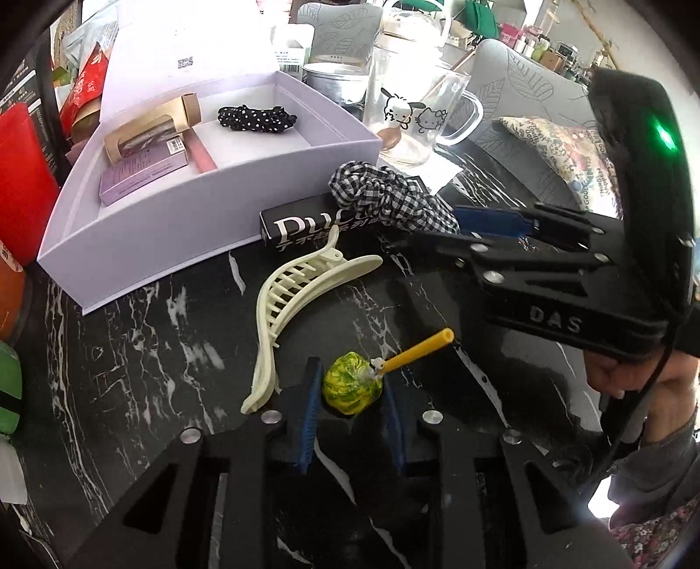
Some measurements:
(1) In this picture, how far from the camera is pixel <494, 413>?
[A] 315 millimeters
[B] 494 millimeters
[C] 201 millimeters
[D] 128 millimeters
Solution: D
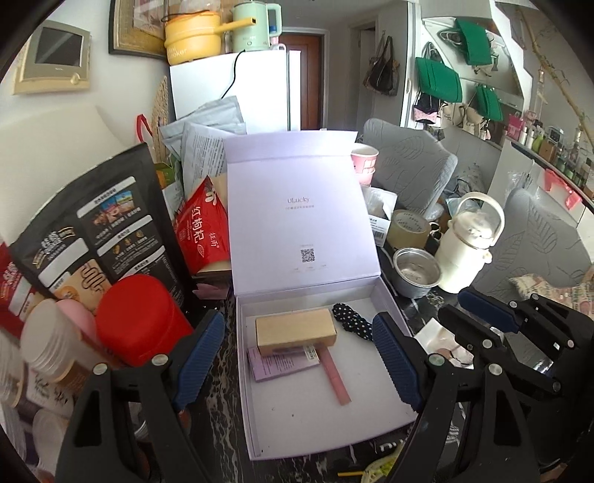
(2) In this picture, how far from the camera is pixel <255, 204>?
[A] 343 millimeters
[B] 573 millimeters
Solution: A
